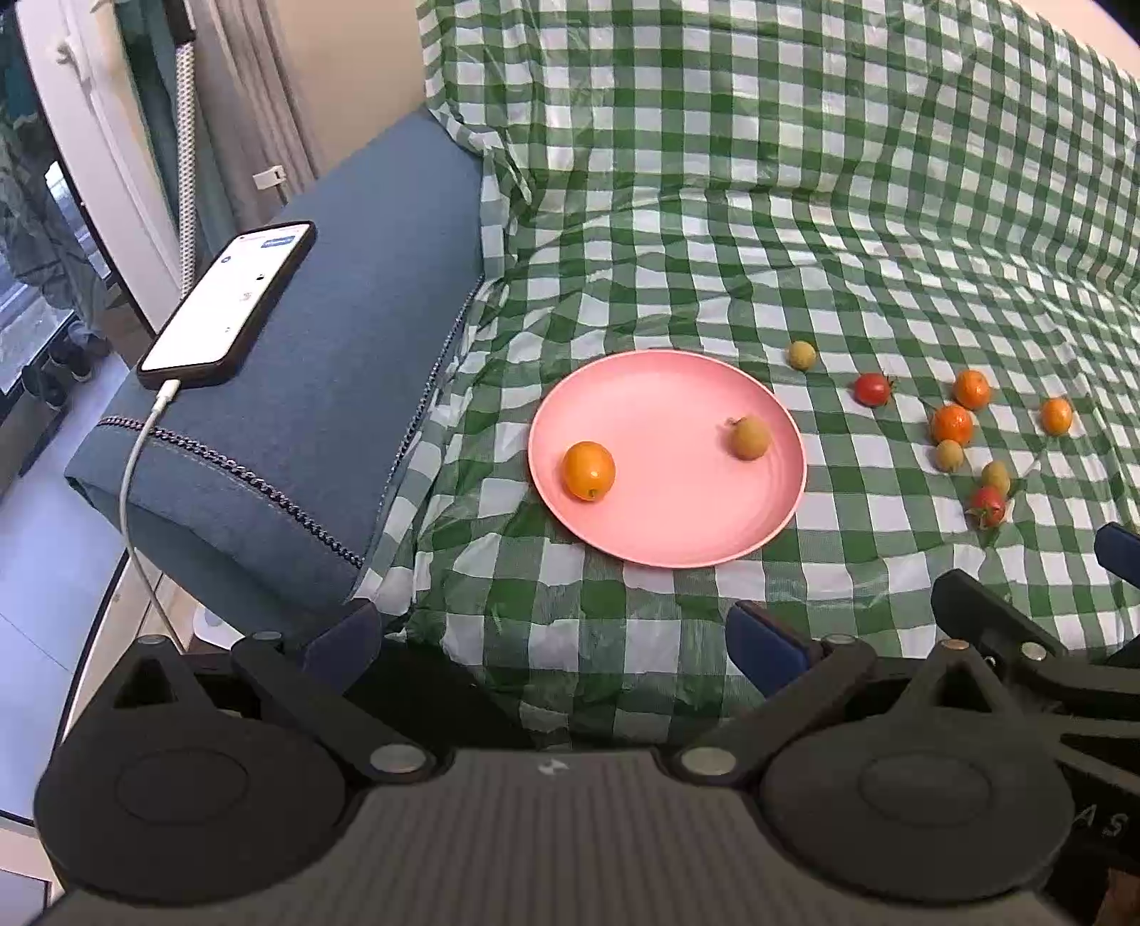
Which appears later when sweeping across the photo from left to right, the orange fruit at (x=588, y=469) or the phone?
the orange fruit
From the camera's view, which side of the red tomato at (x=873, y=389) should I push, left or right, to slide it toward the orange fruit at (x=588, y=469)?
right
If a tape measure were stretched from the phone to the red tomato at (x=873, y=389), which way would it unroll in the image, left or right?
right
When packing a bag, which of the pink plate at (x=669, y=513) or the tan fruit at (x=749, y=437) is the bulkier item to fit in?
the pink plate
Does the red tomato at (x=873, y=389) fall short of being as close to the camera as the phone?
yes
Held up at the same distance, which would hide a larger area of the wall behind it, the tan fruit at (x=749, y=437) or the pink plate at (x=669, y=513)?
the pink plate
